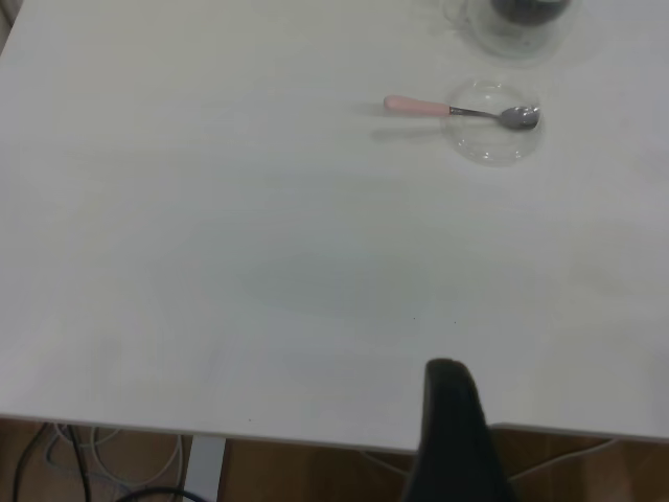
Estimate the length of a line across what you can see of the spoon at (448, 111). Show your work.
Actual size ≈ 13.7 cm
Opposite edges: (384, 106), (538, 119)
Size in the image = sqrt((538 - 384)^2 + (119 - 106)^2) = 155 px
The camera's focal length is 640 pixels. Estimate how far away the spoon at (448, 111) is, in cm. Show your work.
Depth = focal length * actual size / size in the image = 640 * 13.7 / 155 = 56.6 cm
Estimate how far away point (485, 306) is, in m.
0.497
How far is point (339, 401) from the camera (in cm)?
46.3
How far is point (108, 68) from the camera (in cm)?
57.9
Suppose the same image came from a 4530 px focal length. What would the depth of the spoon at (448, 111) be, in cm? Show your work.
Depth = focal length * actual size / size in the image = 4530 * 13.7 / 155 = 400.4 cm
